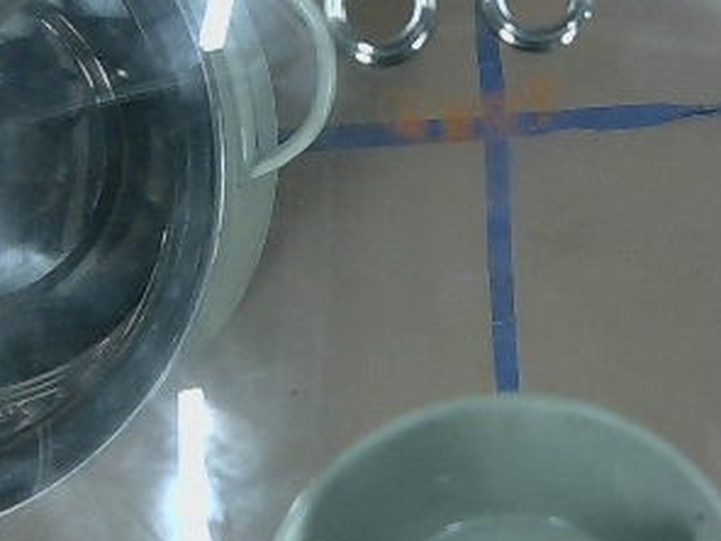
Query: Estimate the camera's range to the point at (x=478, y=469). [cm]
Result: Around 15.7 cm.
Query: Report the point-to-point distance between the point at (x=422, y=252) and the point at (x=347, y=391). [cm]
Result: Around 6.9 cm.
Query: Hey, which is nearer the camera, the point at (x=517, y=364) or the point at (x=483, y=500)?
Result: The point at (x=483, y=500).
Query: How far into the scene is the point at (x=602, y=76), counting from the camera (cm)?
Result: Around 46.2 cm.
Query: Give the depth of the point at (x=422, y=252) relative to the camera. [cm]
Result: Around 47.9 cm.
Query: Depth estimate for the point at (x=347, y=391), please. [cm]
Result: Around 49.1 cm.
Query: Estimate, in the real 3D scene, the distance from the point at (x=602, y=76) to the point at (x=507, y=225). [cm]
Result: Around 7.4 cm.
